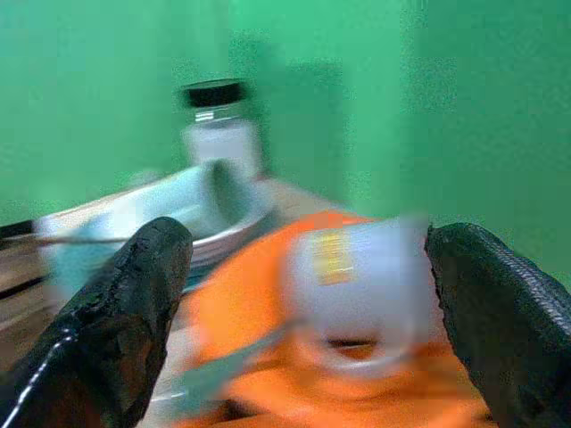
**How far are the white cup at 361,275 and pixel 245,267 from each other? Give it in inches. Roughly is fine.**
4 in

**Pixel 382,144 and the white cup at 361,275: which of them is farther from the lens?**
pixel 382,144

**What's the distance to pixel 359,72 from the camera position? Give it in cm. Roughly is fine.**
36 cm

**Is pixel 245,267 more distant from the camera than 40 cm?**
no

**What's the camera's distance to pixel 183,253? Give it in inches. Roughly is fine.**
4 in

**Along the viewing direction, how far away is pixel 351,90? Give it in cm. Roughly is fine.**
37 cm

